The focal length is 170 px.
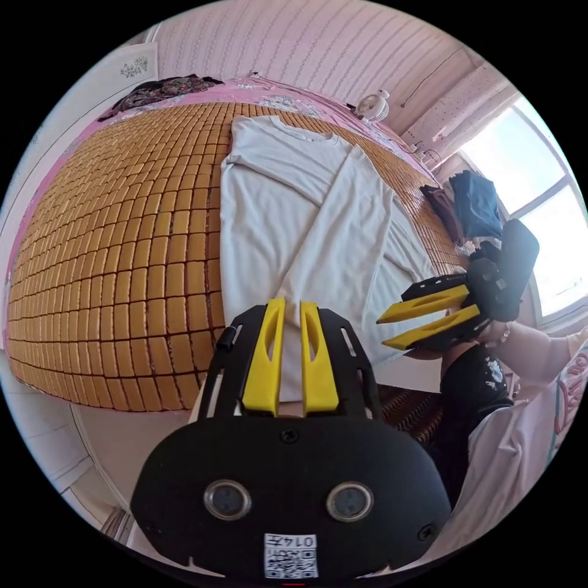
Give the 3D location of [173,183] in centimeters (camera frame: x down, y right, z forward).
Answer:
(-17.1, -18.0, 18.0)

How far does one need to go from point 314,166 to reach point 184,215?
0.27 metres

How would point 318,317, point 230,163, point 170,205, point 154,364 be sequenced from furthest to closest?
1. point 230,163
2. point 170,205
3. point 154,364
4. point 318,317

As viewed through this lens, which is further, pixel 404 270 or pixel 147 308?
pixel 404 270

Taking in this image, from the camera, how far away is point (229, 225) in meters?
0.19

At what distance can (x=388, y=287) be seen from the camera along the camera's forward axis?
0.26 m

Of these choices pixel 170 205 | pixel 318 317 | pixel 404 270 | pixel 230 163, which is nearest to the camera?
pixel 318 317

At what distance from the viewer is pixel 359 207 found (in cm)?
29.5

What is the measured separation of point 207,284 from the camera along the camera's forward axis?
0.559 feet

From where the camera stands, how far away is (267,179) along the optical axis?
23.3cm

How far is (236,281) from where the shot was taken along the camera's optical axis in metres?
0.18

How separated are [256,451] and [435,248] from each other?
0.58 meters

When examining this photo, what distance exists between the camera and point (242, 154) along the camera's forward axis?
0.23 metres

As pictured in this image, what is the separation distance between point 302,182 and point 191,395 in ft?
1.12

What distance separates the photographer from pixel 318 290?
0.21 m

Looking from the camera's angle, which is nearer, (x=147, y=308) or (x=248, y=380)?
(x=248, y=380)

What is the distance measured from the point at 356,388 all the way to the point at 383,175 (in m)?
0.62

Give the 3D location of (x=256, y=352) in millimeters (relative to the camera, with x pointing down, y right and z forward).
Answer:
(26, -19, 80)

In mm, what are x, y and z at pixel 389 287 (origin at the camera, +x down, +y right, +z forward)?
(-20, 156, 261)

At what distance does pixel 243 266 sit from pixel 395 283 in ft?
0.81

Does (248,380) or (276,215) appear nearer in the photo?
(248,380)

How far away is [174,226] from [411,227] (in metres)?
0.49

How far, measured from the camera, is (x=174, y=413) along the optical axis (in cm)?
12.8
